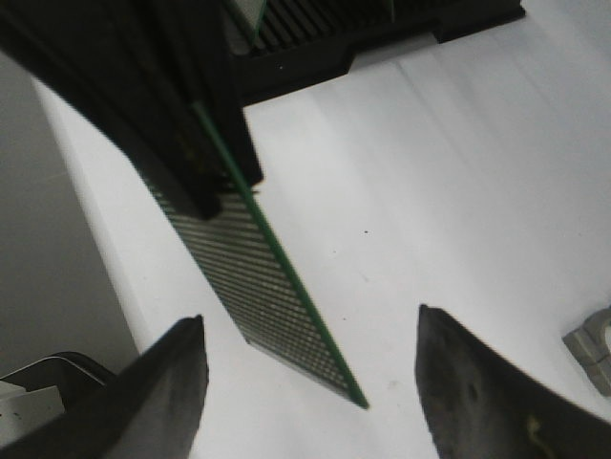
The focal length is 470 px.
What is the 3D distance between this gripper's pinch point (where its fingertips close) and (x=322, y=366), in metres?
0.007

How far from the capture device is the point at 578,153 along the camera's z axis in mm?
339

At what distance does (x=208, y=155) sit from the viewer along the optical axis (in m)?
0.090

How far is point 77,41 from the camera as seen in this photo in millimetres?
73

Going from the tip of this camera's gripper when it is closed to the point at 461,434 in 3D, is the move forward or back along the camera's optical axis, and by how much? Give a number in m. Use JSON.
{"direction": "back", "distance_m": 0.027}

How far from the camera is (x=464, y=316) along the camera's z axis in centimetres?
27.4

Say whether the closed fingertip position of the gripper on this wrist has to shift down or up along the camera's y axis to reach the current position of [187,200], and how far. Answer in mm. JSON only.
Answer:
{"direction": "up", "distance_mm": 36}

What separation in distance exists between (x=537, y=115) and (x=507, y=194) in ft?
0.257

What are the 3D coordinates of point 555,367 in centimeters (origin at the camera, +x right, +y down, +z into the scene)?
(14.0, 8.4, 26.8)

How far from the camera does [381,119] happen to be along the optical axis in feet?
1.077

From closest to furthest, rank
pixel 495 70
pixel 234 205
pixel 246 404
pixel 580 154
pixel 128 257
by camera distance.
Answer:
1. pixel 234 205
2. pixel 246 404
3. pixel 128 257
4. pixel 580 154
5. pixel 495 70

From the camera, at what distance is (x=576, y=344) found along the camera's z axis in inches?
10.56

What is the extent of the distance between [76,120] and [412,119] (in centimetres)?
22.2

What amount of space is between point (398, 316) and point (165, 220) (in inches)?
5.73

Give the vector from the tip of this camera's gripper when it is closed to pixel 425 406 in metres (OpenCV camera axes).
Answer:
(0.027, 0.013, -0.005)

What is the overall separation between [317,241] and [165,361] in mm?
195

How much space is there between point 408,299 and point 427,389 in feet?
0.548

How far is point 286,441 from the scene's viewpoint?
0.232 meters

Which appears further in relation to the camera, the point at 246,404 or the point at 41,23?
the point at 246,404

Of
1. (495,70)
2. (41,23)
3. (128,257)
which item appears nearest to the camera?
(41,23)

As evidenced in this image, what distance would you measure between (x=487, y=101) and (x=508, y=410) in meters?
0.316

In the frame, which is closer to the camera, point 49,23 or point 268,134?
point 49,23

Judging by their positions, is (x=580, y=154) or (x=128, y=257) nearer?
(x=128, y=257)

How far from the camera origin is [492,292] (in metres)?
0.283

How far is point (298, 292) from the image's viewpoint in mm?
105

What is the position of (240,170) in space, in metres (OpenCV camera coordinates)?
(-0.014, -0.010, 0.095)

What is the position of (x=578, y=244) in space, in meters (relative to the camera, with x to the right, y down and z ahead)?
(0.174, 0.016, 0.306)
